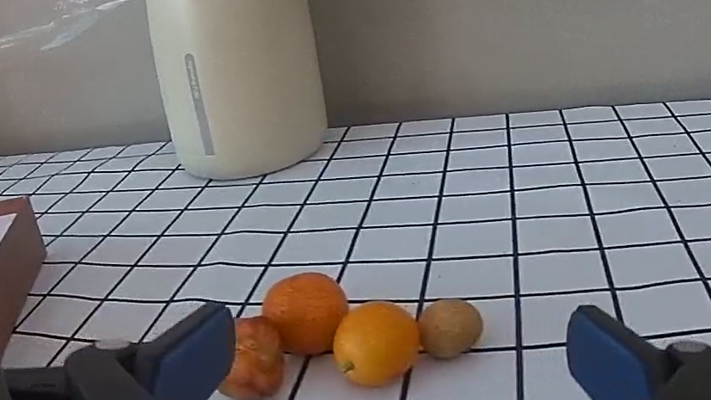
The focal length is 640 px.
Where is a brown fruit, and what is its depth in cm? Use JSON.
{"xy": [258, 356], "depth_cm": 24.8}
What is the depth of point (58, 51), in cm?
63.3
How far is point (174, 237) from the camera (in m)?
0.412
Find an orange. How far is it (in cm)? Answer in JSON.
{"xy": [377, 336], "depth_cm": 24.9}
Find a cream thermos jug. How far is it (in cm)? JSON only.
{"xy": [235, 49], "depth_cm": 45.9}
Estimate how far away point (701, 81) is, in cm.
54.7
